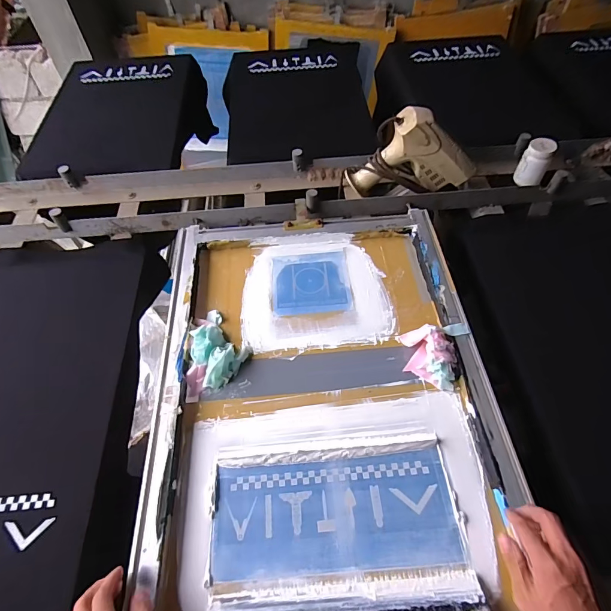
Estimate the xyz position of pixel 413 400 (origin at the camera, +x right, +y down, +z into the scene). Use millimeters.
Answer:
(177, 155, 628)

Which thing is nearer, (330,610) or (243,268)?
(330,610)

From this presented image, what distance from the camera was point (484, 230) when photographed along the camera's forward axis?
926mm

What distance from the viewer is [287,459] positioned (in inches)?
22.71

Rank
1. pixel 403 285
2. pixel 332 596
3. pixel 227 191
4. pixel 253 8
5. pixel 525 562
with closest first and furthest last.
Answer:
pixel 525 562 < pixel 332 596 < pixel 403 285 < pixel 227 191 < pixel 253 8

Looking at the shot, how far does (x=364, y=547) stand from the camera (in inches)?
20.37

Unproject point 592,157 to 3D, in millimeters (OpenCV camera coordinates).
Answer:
(754, -388, 1012)

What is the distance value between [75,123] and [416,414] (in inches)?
52.68

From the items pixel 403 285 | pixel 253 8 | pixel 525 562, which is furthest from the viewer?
pixel 253 8

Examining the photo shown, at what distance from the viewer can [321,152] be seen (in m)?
1.252

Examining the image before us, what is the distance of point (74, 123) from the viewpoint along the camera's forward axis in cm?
123.2

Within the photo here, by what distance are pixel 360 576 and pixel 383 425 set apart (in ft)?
0.667

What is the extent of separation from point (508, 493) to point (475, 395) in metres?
0.142

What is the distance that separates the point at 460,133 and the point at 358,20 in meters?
0.782

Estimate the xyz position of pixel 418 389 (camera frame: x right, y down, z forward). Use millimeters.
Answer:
(189, 141, 642)

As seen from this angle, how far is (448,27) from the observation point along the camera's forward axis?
1.986m

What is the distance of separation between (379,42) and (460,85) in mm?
511

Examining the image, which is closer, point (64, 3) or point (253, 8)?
point (64, 3)

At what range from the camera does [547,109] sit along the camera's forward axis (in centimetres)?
153.5

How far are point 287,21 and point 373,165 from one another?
1.501 meters

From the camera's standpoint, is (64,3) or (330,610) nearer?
(330,610)

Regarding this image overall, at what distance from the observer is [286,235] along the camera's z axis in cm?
83.4

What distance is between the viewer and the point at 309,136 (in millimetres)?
1225
